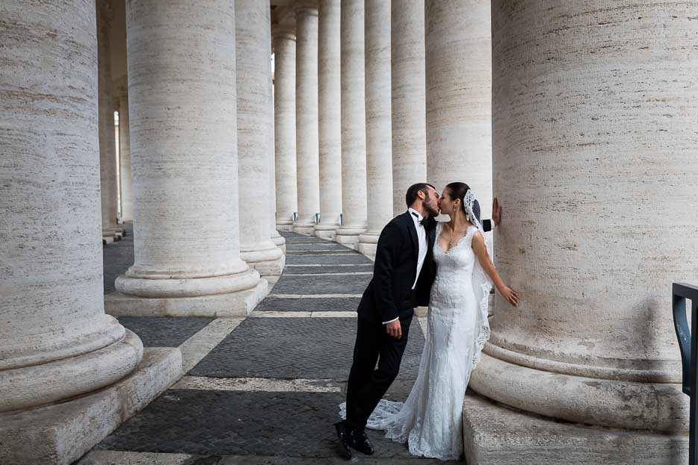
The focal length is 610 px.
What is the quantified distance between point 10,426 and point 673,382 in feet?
23.1

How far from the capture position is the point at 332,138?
4582 cm

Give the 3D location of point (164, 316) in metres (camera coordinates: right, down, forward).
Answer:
(-4.67, 2.14, 15.46)

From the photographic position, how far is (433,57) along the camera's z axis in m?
17.1

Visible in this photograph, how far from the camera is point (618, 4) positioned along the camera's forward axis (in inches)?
239

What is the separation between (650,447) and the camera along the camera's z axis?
5.90 metres

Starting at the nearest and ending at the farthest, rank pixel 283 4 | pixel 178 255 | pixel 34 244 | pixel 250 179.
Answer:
pixel 34 244 < pixel 178 255 < pixel 250 179 < pixel 283 4

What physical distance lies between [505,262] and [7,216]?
5.93 meters

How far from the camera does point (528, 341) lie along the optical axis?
6775 mm

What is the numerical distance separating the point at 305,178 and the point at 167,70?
3679 centimetres

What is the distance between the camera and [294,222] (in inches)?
2140

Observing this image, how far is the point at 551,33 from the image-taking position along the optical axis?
6.43 m

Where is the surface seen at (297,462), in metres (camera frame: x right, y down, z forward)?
(-0.59, 2.64, 6.99)

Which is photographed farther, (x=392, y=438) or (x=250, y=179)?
(x=250, y=179)

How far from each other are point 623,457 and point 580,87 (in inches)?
146

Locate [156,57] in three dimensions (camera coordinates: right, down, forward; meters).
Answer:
(-4.78, -4.34, 15.22)

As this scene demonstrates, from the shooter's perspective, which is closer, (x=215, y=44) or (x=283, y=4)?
(x=215, y=44)

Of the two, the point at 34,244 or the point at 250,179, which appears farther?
the point at 250,179

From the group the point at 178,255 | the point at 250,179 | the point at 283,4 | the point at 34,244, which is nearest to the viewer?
the point at 34,244

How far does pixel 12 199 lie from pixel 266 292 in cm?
1184

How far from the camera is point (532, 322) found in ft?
22.2

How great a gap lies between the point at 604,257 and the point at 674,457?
79.7 inches

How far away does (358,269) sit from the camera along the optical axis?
2635 cm
